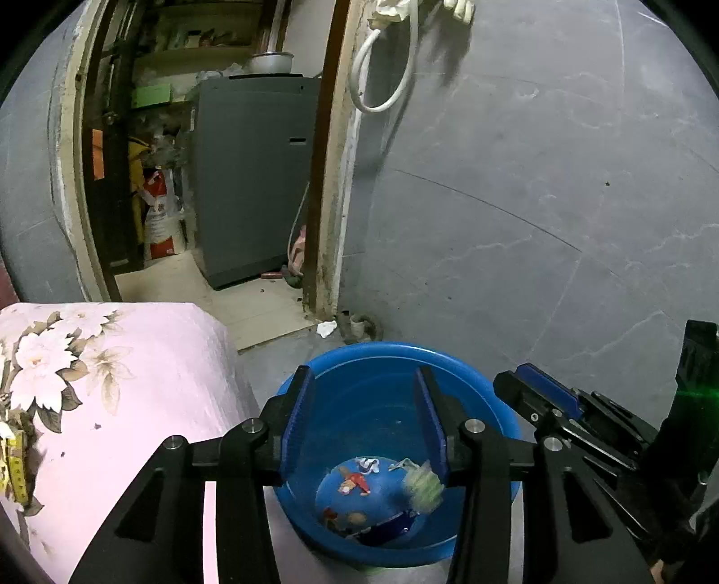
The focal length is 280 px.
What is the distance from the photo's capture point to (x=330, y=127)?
65.1 centimetres

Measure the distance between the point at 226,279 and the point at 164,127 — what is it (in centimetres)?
92.7

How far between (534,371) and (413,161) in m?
0.641

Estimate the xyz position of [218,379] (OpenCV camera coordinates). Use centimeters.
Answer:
(-12.4, 6.7, 21.1)

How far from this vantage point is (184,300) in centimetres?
99.2

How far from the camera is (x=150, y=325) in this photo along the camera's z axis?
213mm

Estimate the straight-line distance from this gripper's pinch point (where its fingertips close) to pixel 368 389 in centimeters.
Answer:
26.1

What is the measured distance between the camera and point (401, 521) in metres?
0.347

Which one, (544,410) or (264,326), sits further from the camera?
(264,326)

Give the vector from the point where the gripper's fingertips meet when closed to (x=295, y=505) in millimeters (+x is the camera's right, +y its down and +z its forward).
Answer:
(-54, 133, 48)

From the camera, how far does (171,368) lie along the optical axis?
186 mm

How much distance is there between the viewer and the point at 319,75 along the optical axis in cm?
85.7

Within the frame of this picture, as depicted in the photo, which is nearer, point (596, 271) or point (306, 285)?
point (596, 271)

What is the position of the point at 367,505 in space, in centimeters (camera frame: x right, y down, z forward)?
(1.2, 35.0, 38.2)

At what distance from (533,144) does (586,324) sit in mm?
366

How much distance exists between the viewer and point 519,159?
0.430 meters

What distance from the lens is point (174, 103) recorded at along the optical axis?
980mm

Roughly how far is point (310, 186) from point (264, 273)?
517mm

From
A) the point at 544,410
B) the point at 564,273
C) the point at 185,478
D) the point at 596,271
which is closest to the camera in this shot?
the point at 185,478

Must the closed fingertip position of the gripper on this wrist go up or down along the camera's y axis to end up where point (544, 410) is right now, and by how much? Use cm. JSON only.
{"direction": "down", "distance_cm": 2.5}

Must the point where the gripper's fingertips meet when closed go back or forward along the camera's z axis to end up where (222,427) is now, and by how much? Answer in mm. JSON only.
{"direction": "forward", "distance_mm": 36}

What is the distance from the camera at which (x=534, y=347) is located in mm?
513

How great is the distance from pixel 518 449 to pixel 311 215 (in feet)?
2.849

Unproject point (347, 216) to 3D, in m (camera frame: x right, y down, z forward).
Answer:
(-0.040, -0.258, 0.804)

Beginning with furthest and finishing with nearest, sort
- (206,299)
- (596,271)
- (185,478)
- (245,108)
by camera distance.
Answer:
(206,299) > (245,108) > (596,271) > (185,478)

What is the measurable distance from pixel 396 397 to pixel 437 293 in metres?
0.396

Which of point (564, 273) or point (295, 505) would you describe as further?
point (564, 273)
